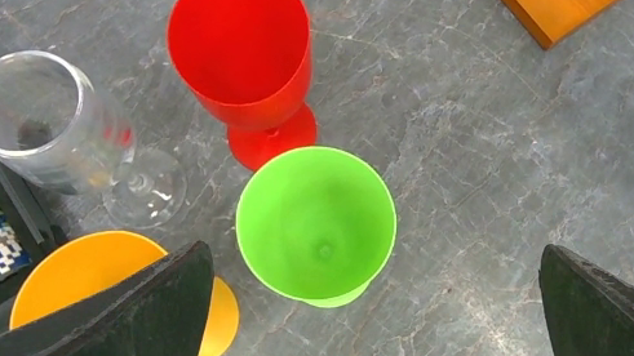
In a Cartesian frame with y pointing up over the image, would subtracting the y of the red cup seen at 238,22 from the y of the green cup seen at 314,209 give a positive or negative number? Negative
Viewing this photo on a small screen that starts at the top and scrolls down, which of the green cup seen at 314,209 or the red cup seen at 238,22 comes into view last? The green cup
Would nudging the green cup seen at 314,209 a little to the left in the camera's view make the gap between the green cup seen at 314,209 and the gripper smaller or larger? Larger
